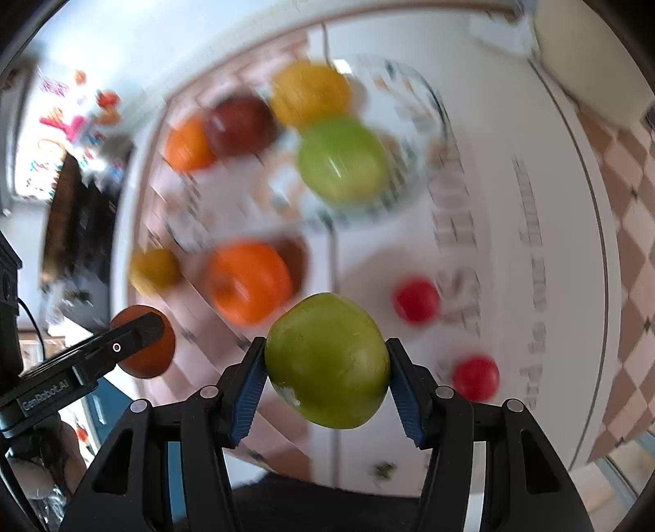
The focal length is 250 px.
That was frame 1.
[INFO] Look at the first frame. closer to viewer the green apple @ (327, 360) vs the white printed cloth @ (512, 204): The green apple
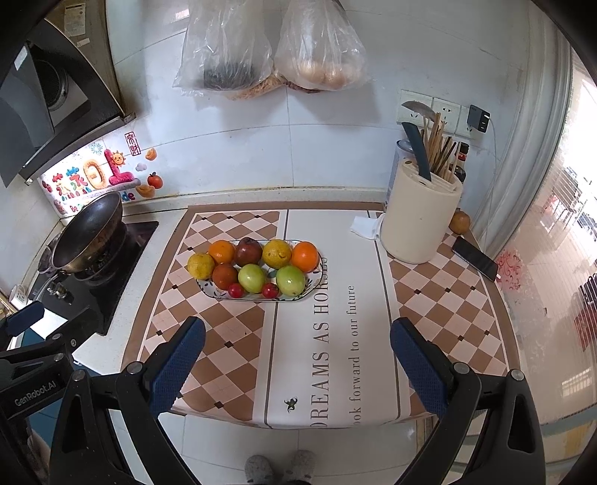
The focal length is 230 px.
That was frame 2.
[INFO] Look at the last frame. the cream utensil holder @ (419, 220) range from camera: 16.1 in
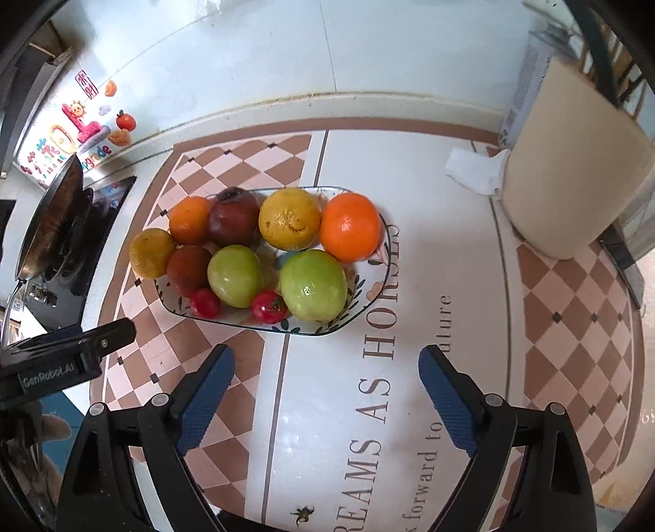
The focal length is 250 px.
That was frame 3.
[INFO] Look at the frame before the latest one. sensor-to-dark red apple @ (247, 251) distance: 18.3 in
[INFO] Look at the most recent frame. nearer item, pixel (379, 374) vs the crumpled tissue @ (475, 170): Pixel (379, 374)
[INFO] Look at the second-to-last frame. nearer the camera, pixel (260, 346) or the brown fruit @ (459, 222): Pixel (260, 346)
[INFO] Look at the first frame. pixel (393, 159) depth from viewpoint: 6.5 in
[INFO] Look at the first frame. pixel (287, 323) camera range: 3.8 in
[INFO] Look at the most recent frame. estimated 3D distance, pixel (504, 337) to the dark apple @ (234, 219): 11.5 in
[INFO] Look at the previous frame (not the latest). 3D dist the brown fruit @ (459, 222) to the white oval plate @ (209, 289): 26.3 in
